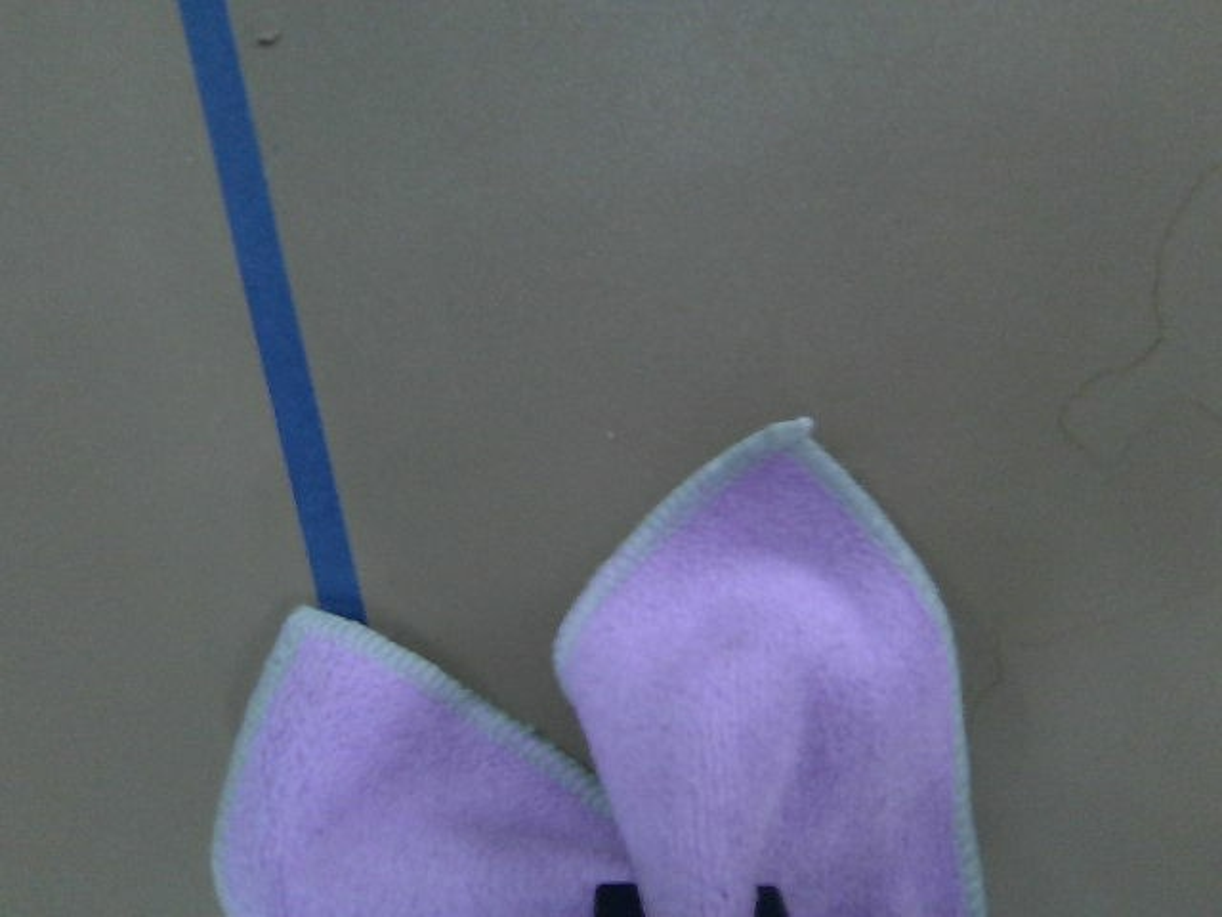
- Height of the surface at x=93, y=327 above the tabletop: 0.000 m
